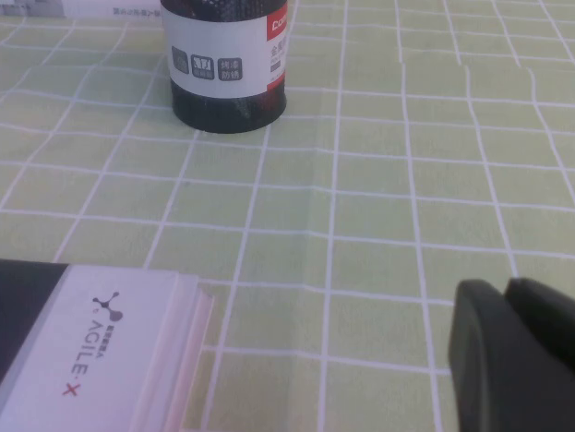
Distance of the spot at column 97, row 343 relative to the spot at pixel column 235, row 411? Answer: 7 cm
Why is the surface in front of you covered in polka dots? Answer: It doesn't have polka dots; it has a grid of pale lines.
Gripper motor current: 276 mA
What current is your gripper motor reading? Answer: My gripper motor current reads 276 mA.
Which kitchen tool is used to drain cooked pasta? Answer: A colander
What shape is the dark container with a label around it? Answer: Round, like a cylinder
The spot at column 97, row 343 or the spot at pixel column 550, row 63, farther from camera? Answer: the spot at pixel column 550, row 63
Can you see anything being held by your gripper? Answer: No, I can't see anything being held by my gripper.
